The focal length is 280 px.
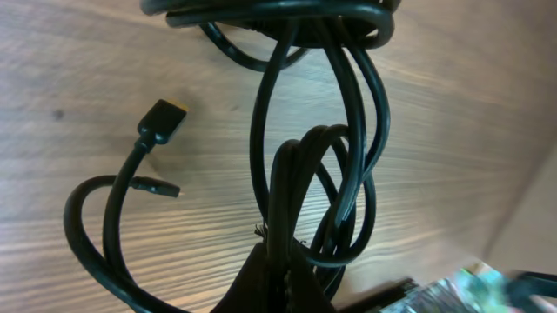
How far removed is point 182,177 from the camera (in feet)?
0.659

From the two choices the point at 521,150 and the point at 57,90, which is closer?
the point at 57,90

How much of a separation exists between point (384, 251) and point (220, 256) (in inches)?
10.87

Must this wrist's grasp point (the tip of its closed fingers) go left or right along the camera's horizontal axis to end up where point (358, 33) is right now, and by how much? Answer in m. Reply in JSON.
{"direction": "right", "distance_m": 0.032}

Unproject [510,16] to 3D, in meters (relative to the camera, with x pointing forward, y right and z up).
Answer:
(0.323, 0.267, 0.163)

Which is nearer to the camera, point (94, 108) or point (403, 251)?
point (94, 108)

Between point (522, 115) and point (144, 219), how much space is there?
0.579m

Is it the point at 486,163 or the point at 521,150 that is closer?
the point at 486,163

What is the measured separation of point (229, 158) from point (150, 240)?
85mm

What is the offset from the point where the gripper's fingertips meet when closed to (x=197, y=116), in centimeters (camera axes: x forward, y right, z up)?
(9.2, -5.3, 6.1)

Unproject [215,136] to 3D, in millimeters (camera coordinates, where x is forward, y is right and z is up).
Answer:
(200, -45, 15)

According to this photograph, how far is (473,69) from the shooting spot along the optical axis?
33.2cm

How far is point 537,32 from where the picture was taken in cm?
36.8

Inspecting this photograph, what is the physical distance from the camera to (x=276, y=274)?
7.5 cm

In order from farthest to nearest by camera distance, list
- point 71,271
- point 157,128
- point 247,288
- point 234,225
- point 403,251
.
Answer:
point 403,251 > point 234,225 > point 71,271 > point 157,128 > point 247,288

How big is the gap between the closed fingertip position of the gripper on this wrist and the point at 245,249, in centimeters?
18.3

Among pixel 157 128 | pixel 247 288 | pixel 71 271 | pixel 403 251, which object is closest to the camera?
pixel 247 288

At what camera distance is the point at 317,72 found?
22.0cm

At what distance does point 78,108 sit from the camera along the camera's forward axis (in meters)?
0.151

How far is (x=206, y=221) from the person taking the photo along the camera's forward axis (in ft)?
0.751

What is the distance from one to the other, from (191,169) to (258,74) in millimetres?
82

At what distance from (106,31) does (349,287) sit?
42.2 centimetres

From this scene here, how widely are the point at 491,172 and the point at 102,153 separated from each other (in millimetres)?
598

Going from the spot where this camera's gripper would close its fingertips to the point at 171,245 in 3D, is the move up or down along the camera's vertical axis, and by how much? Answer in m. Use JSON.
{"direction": "down", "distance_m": 0.036}

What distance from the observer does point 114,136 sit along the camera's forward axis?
16.6 centimetres

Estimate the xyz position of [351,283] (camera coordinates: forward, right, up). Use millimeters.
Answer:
(414, 106, -187)

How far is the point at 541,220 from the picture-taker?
667 mm
